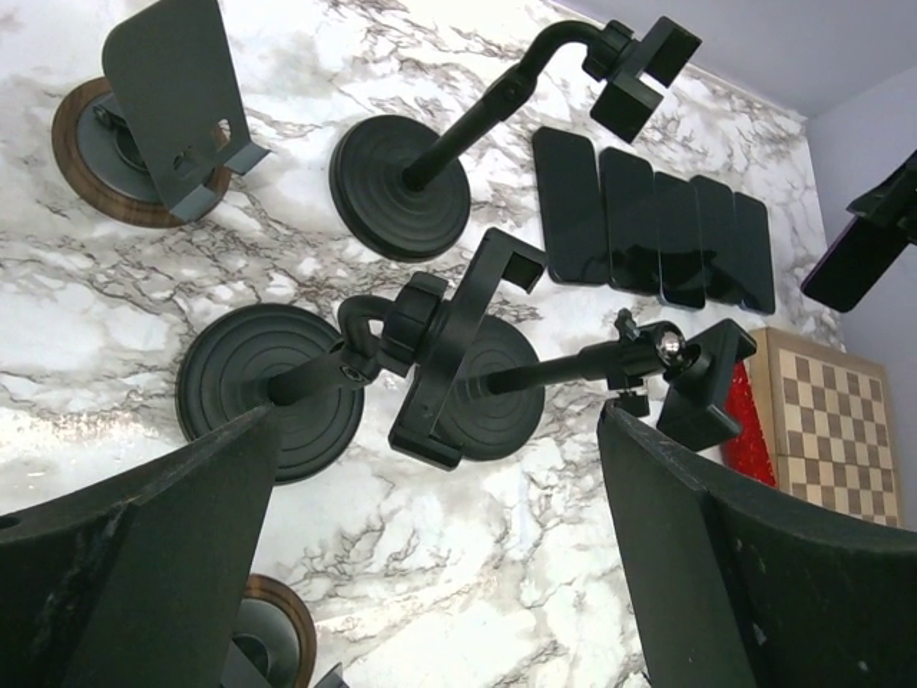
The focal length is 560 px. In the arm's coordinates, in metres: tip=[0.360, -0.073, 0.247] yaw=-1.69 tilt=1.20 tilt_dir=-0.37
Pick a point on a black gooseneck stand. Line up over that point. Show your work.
Black gooseneck stand: pixel (399, 182)
Going straight down, the gripper lands at: (404, 428)
Error right in the picture ≈ 0.082 m
Error up in the picture ≈ 0.200 m
Picture right, in the arm's axes = (cos(yaw), sin(yaw)) = (cos(-1.69), sin(-1.69)) = (-0.119, -0.993)
Picture up, in the arm's axes = (-sin(yaw), cos(yaw)) = (0.993, -0.119)
Move = error right × picture right + error up × picture up = 0.082 × (-0.119, -0.993) + 0.200 × (0.993, -0.119) = (0.189, -0.105) m
Target = tip + move = (0.360, -0.073) + (0.189, -0.105) = (0.549, -0.178) m
Length of the move = √(0.189² + (-0.105)²) = 0.216 m
Lined up before the move (within 0.02 m)? 0.216 ≥ 0.02, so no
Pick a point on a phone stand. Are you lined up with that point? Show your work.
Phone stand: pixel (151, 136)
Going straight down, the gripper lands at: (404, 428)
Error right in the picture ≈ -0.075 m
Error up in the picture ≈ 0.146 m
Picture right, in the arm's axes = (cos(yaw), sin(yaw)) = (cos(-1.69), sin(-1.69)) = (-0.119, -0.993)
Picture up, in the arm's axes = (-sin(yaw), cos(yaw)) = (0.993, -0.119)
Move = error right × picture right + error up × picture up = -0.075 × (-0.119, -0.993) + 0.146 × (0.993, -0.119) = (0.154, 0.057) m
Target = tip + move = (0.360, -0.073) + (0.154, 0.057) = (0.514, -0.016) m
Length of the move = √(0.154² + 0.057²) = 0.164 m
Lined up (within 0.02 m)? 0.164 ≥ 0.02, so no
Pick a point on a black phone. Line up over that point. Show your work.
Black phone: pixel (565, 156)
Going straight down, the gripper lands at: (404, 428)
Error right in the picture ≈ 0.255 m
Error up in the picture ≈ 0.286 m
Picture right, in the arm's axes = (cos(yaw), sin(yaw)) = (cos(-1.69), sin(-1.69)) = (-0.119, -0.993)
Picture up, in the arm's axes = (-sin(yaw), cos(yaw)) = (0.993, -0.119)
Move = error right × picture right + error up × picture up = 0.255 × (-0.119, -0.993) + 0.286 × (0.993, -0.119) = (0.254, -0.287) m
Target = tip + move = (0.360, -0.073) + (0.254, -0.287) = (0.614, -0.360) m
Length of the move = √(0.254² + (-0.287)²) = 0.383 m
Lined up before the move (within 0.02 m)? 0.383 ≥ 0.02, so no
